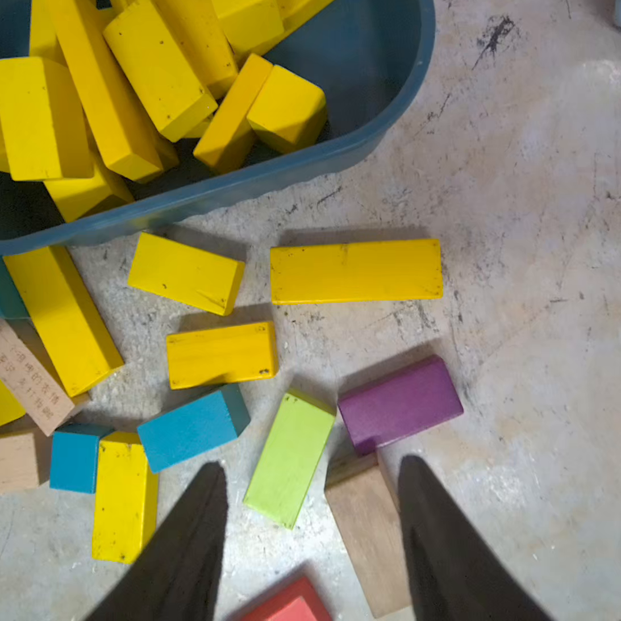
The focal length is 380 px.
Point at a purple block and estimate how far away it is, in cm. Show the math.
Position in the image: (400, 402)
Endpoints: (347, 427), (453, 382)
Span in the image = sqrt((453 - 347)^2 + (427 - 382)^2) = 115 px
Real span ≈ 5.8 cm
Depth = focal length * real span / span in the image = 380 * 5.8 / 115 = 19.2 cm
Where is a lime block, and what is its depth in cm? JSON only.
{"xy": [289, 459], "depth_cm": 20.2}
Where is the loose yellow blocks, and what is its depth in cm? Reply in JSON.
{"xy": [222, 353], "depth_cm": 20.9}
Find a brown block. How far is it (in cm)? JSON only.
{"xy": [368, 529], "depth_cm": 18.1}
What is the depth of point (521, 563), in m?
0.200
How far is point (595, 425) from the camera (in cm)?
20.0
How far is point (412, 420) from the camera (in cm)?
19.6
